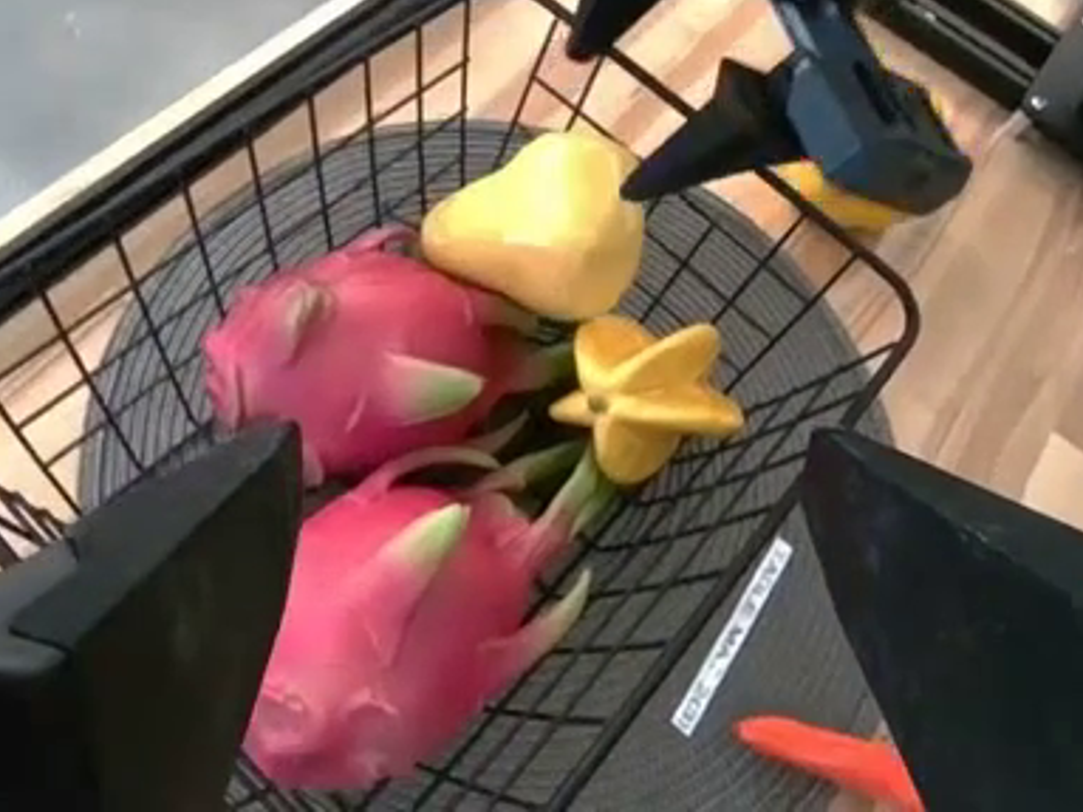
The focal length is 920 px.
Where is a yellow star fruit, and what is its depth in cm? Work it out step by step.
Position in the image: (648, 394)
Edges: (554, 420), (714, 371)
Span in the image = √((714 − 554)² + (420 − 371)²) = 167 px
Real span ≈ 7.1 cm
Distance = focal length × real span / span in the image = 920 × 7.1 / 167 = 39.1 cm
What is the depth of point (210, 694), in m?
0.08
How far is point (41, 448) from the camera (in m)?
0.38
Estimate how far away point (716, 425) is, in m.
0.37
